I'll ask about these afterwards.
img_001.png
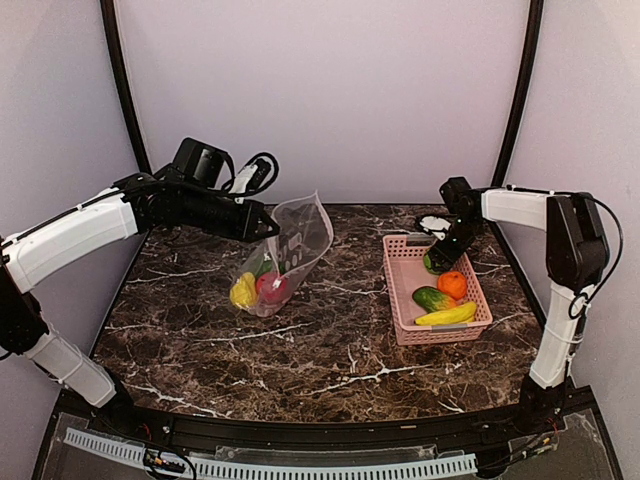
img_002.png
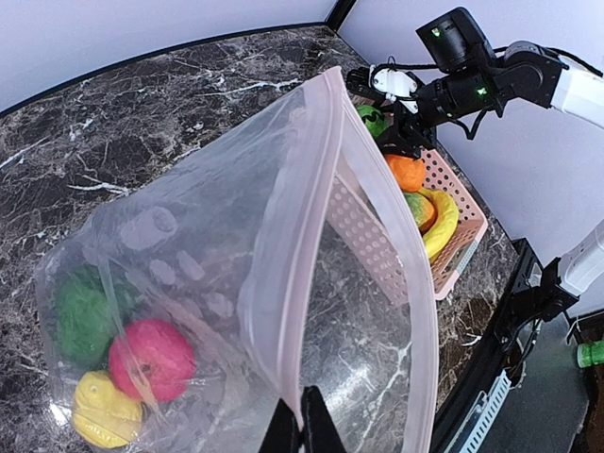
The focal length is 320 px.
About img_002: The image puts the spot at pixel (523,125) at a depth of 541 mm.
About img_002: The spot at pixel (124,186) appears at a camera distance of 351 mm.
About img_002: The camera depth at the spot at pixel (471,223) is 470 mm.
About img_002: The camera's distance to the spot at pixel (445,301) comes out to 467 mm.
